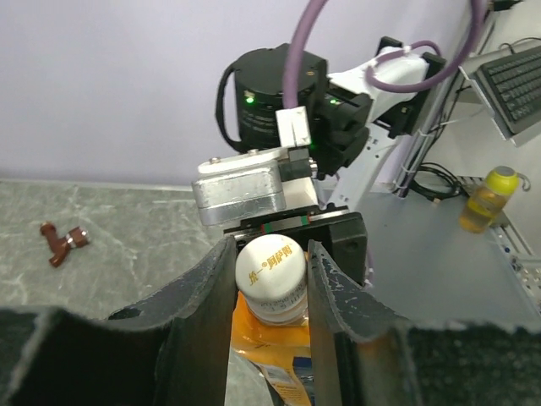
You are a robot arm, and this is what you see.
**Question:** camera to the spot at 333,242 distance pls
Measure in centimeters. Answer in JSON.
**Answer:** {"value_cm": 21.0}

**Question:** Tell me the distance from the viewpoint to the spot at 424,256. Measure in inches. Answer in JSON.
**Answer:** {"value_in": 31.8}

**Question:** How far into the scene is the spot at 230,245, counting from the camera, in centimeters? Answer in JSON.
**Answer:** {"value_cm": 13.4}

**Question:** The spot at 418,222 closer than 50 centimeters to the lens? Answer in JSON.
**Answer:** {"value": false}

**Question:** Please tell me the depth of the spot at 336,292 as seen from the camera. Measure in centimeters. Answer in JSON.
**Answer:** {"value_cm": 9.0}

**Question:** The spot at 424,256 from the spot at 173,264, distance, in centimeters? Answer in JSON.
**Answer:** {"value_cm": 54.5}

